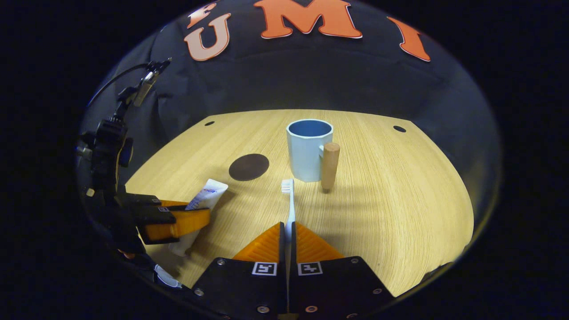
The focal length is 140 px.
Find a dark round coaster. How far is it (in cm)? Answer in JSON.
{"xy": [247, 168], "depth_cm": 32.8}
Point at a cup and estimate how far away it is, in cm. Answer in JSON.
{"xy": [313, 149], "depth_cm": 22.7}
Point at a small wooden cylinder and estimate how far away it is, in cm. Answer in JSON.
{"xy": [330, 157], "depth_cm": 18.9}
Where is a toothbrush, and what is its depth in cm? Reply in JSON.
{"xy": [287, 186], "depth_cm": 19.9}
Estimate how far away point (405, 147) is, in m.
0.331
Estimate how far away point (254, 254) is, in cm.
8.3
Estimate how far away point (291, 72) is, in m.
0.490
